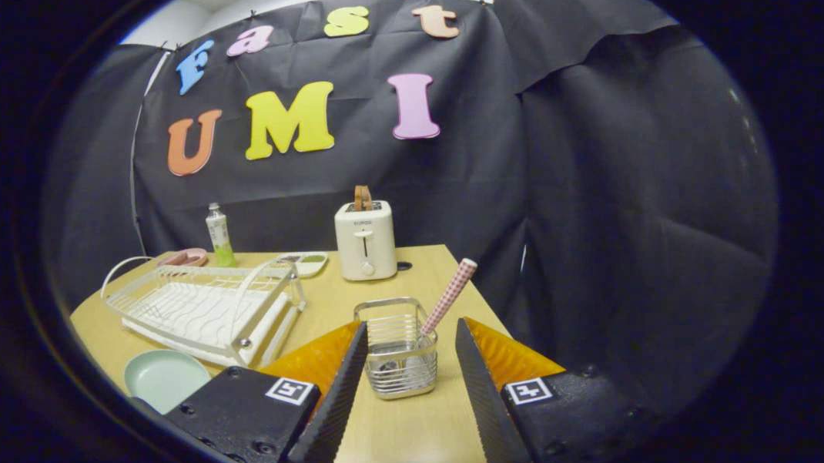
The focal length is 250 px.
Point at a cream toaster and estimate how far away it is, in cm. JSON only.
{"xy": [365, 226], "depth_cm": 49.7}
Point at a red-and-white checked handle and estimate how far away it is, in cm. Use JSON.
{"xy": [467, 267], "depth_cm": 19.7}
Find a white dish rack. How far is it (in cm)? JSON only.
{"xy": [214, 311], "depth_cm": 32.0}
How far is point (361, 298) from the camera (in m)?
0.443
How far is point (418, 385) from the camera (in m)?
0.208
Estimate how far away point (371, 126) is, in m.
0.769
